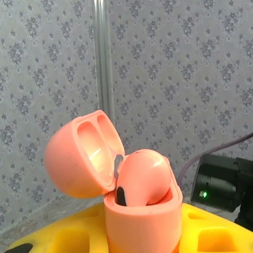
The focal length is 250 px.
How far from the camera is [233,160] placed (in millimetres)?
342

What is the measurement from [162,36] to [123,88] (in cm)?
22.4

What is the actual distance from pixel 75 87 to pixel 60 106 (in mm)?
84

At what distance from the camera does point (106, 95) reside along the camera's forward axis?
0.904 meters

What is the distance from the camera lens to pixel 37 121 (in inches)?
27.72

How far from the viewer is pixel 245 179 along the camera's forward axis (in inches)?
12.14

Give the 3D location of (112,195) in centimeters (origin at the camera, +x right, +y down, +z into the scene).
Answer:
(-0.4, 1.9, 6.7)

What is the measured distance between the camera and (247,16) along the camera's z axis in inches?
24.29

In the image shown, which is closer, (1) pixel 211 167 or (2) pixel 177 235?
(2) pixel 177 235

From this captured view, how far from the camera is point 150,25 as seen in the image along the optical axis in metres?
0.766

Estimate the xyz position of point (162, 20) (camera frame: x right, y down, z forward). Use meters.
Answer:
(0.108, -0.319, 0.743)

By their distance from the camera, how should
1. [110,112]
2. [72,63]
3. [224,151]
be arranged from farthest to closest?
[110,112], [72,63], [224,151]

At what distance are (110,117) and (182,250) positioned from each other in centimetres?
86.8

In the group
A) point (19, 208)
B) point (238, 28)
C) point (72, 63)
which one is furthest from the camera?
point (72, 63)

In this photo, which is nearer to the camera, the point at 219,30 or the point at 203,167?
the point at 203,167

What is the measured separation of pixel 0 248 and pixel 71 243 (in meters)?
0.615

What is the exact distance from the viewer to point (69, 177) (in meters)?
0.062

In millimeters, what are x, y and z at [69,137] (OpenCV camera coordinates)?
(-14, 3, 61)

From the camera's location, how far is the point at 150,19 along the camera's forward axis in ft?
2.497

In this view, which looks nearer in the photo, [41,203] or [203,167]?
[203,167]

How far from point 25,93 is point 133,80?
34.7 centimetres

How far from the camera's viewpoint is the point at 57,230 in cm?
7.0

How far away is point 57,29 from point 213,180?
0.619 meters
